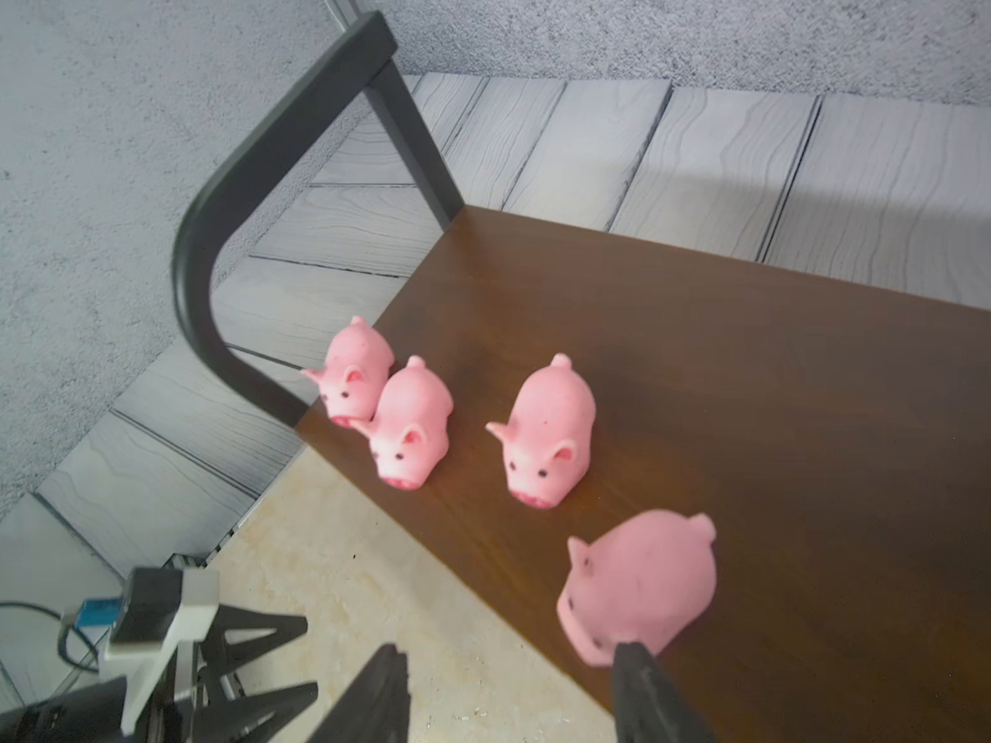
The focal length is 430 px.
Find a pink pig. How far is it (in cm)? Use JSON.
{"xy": [641, 579], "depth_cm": 11.8}
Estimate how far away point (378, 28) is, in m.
0.18
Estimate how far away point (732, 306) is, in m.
0.17
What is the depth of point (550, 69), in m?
0.47
